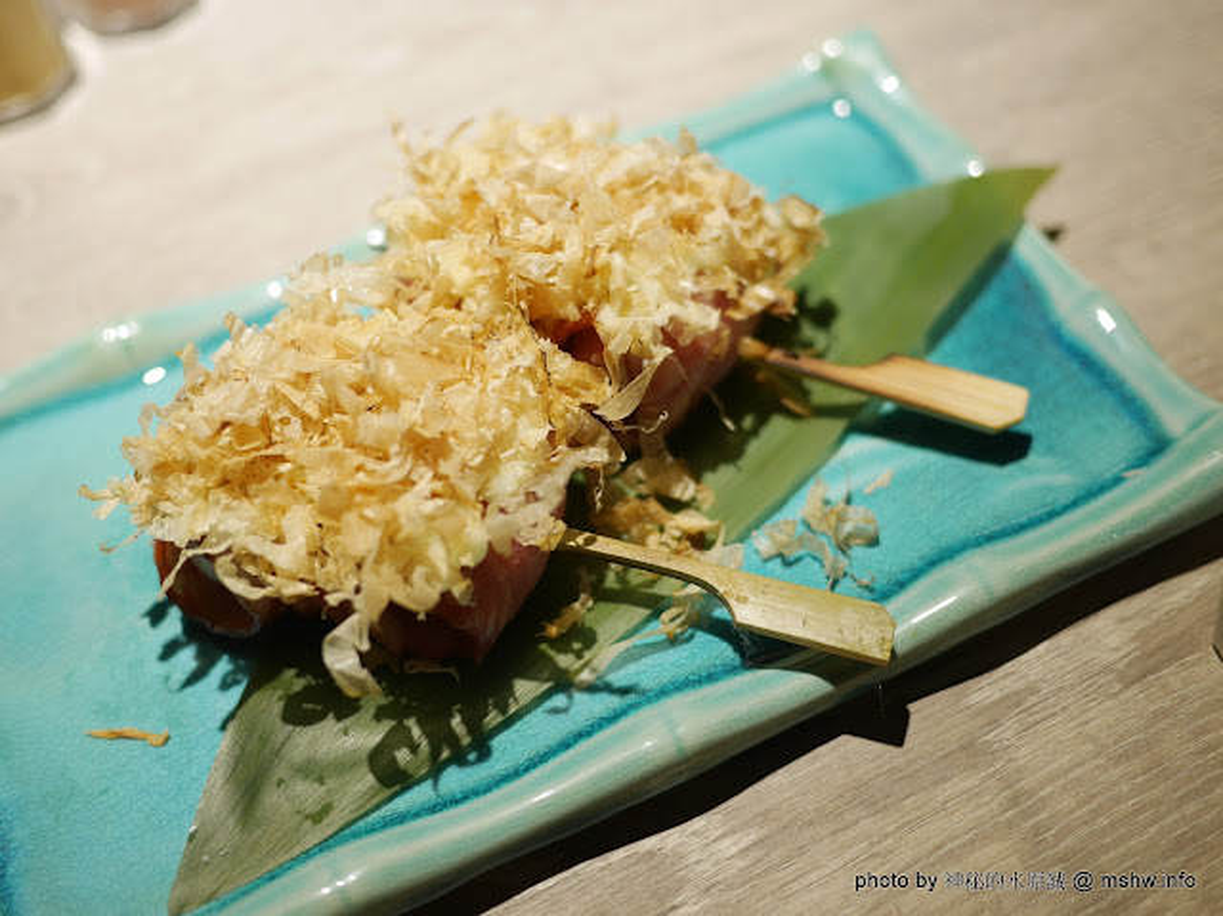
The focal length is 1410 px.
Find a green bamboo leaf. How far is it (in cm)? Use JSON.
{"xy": [858, 322], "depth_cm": 25.8}
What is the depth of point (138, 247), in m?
0.308
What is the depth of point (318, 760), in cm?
20.6
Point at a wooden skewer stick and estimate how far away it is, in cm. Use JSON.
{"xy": [763, 601], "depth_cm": 20.8}
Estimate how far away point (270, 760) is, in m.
0.206
